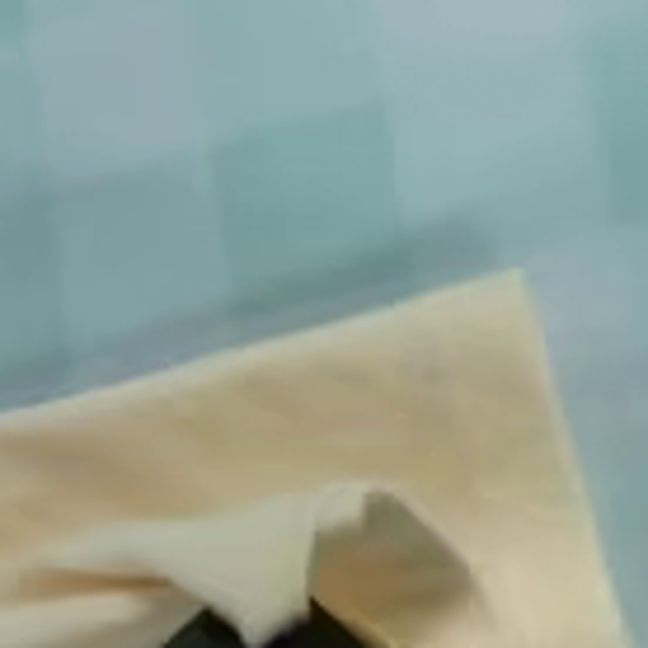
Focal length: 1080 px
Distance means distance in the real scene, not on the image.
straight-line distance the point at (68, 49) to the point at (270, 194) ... 68 millimeters
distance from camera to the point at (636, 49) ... 230 millimeters
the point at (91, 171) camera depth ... 261 millimeters
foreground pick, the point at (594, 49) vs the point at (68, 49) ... the point at (594, 49)
